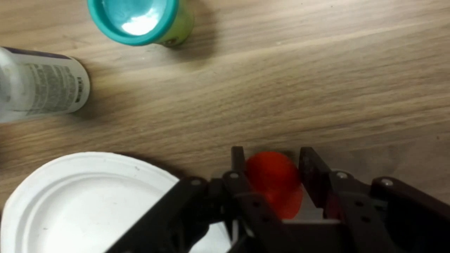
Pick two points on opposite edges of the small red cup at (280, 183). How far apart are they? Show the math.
True size ≈ 4.3 cm
Edges: (254, 154), (300, 206)
Apparent size = √((300 − 254)² + (206 − 154)²) = 69 px
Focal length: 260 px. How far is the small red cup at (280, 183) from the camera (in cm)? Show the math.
Distance from the camera = focal length × true size ÷ apparent size = 260 × 4.3 ÷ 69 = 16.2 cm
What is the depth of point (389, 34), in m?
0.17
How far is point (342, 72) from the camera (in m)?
0.17
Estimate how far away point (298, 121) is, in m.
0.18
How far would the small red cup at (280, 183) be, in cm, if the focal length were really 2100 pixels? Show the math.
Distance from the camera = focal length × true size ÷ apparent size = 2100 × 4.3 ÷ 69 = 130.9 cm
